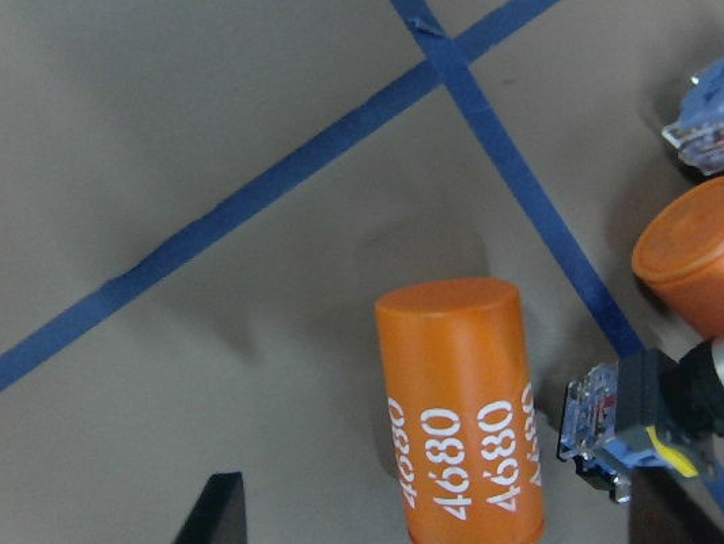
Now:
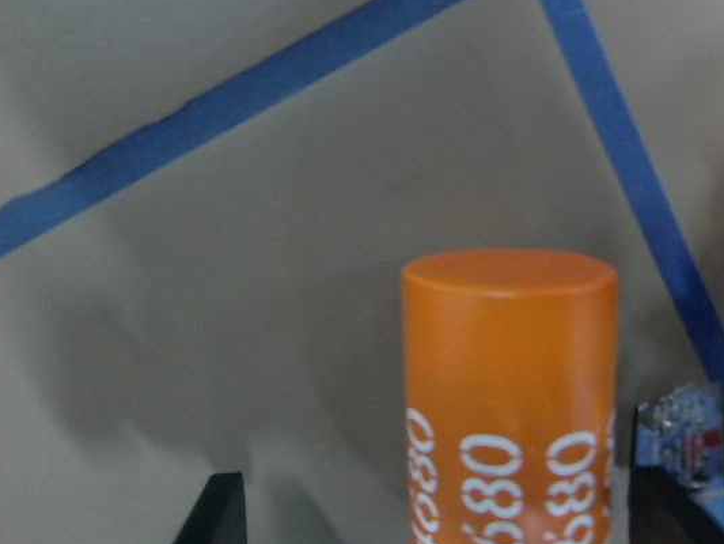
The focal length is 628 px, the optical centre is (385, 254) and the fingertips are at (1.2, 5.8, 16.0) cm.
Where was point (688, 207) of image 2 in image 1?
[588, 236]
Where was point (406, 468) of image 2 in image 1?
[392, 440]
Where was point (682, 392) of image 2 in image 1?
[596, 370]
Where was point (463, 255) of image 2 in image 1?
[422, 287]
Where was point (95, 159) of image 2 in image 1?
[161, 248]
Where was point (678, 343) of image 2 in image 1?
[593, 335]
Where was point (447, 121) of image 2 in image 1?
[399, 195]
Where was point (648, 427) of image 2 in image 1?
[574, 398]
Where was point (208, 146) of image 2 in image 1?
[236, 230]
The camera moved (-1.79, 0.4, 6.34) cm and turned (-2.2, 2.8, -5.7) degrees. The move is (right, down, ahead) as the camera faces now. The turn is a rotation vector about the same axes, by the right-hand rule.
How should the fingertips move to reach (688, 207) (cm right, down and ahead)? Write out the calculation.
In image 1: (588, 236)
Lens distortion: small
Without the rotation = (588, 236) rotated by (2.2, -2.8, 5.7) degrees = (557, 231)
Parallax in x = 557 - 688 = -131 px
Pixels from centre = 557 - 385 = 172 px
Depth = (focal length * move right - pixels from centre * move ahead) / parallax = (628 * (-1.79) - 172 * 6.34) / (-131) = (-1124.12 - 1090.48) / (-131) = -2214.6 / (-131) = 16.9 cm
Right of the camera = (x - centre x) * depth / focal length = (688 - 385) * 16.9 / 628 = 8.2 cm
Down from the camera = (y - centre y) * depth / focal length = (207 - 254) * 16.9 / 628 = -1.3 cm
From the fingertips = (right, down, depth) - fingertips = (8.2, -1.3, 16.9) - (1.2, 5.8, 16.0) = (7.0, -7.1, 0.9) cm
Between the fingers? no
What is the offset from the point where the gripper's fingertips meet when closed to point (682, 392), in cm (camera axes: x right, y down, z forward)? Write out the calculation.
In image 1: (596, 370)
Lens distortion: small
Without the rotation = (596, 370) rotated by (2.2, -2.8, 5.7) degrees = (550, 362)
Parallax in x = 550 - 682 = -132 px
Pixels from centre = 550 - 385 = 165 px
Depth = (focal length * move right - pixels from centre * move ahead) / parallax = (628 * (-1.79) - 165 * 6.34) / (-132) = (-1124.12 - 1046.1) / (-132) = -2170.22 / (-132) = 16.4 cm
Right of the camera = (x - centre x) * depth / focal length = (682 - 385) * 16.4 / 628 = 7.8 cm
Down from the camera = (y - centre y) * depth / focal length = (392 - 254) * 16.4 / 628 = 3.6 cm
From the fingertips = (right, down, depth) - fingertips = (7.8, 3.6, 16.4) - (1.2, 5.8, 16.0) = (6.6, -2.2, 0.4) cm
Between the fingers? no
